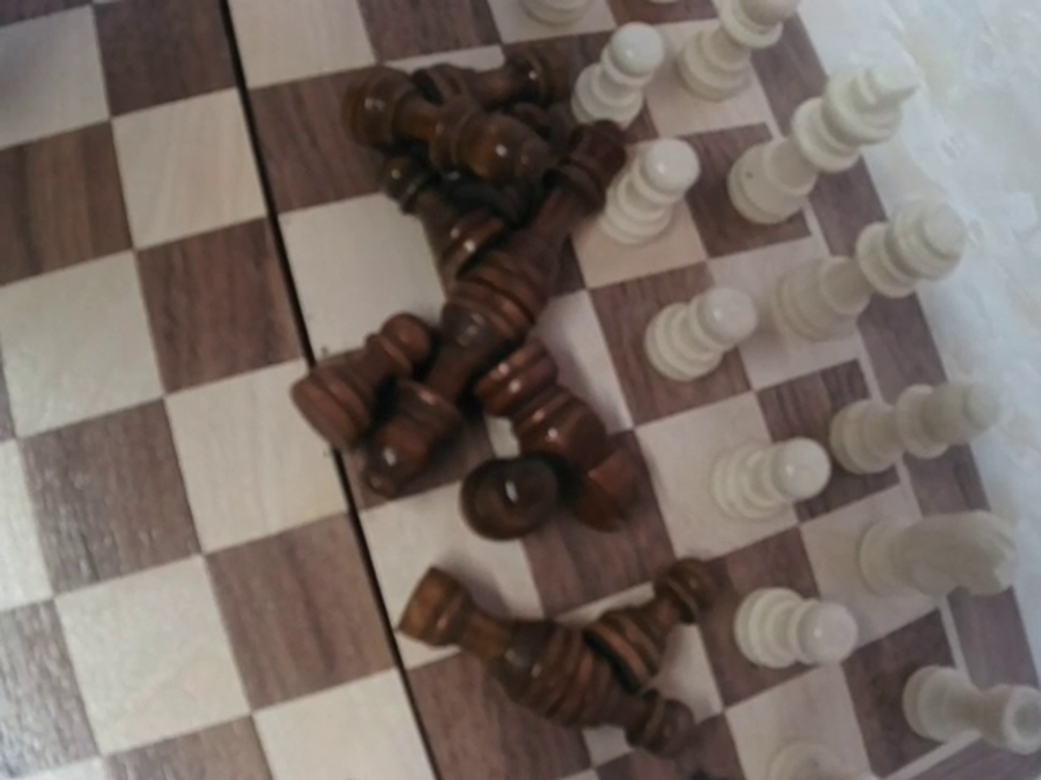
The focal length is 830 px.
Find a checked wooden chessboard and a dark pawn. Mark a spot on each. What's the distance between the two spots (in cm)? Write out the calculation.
Checked wooden chessboard: pixel (197, 616), depth: about 14.4 cm
Dark pawn: pixel (334, 397), depth: about 14.2 cm
Difference across the image: about 4.8 cm
Depth difference = 14.4 - 14.2 = 0.2 cm
Straight-line distance = sqrt(difference across the image^2 + depth difference^2) = sqrt(4.8^2 + 0.2^2) = 4.8 cm
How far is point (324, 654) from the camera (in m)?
0.15
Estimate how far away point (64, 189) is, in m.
0.15
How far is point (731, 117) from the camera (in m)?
0.19
